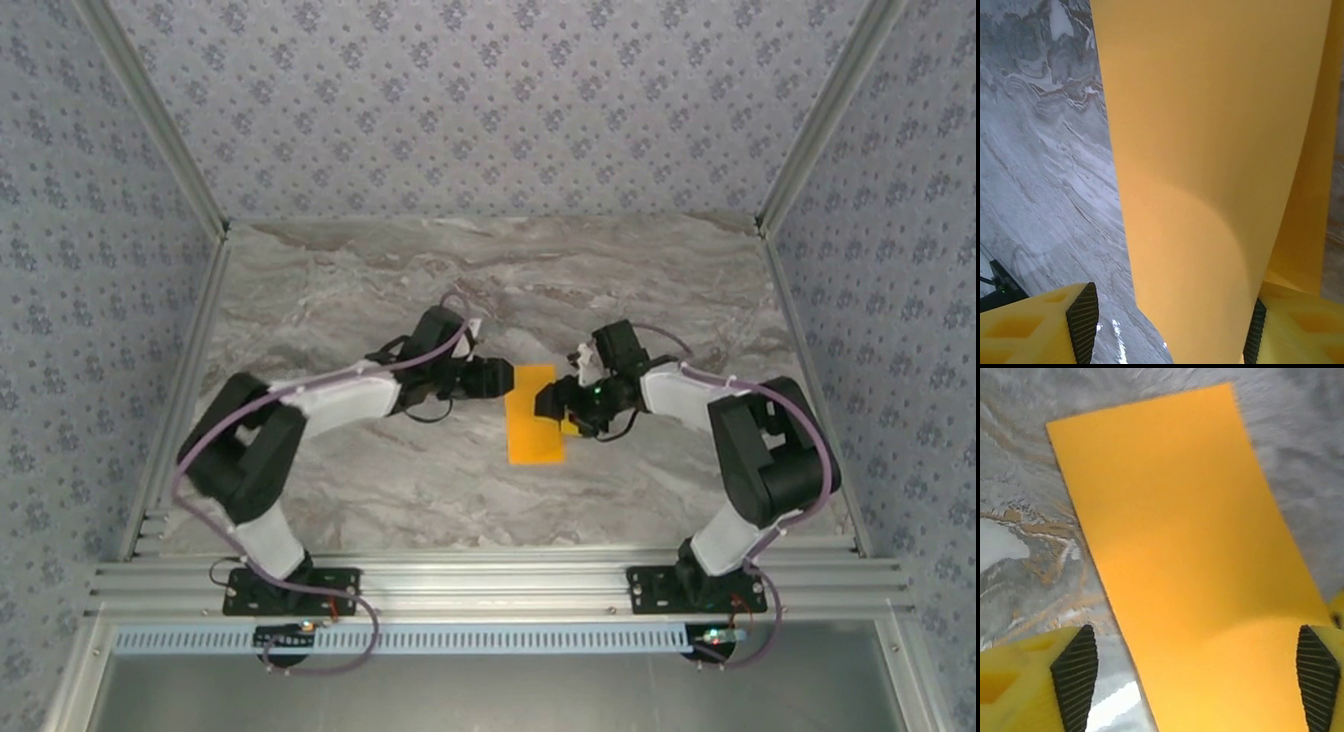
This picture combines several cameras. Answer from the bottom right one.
For this frame, decide whether the end effector is aligned with the flat paper at pixel column 1175, row 530 to within 4 cm.
Answer:
Yes.
Checking: how far is the flat paper at pixel column 1175, row 530 from my camera right now (cm)?
Answer:
17.3 cm.
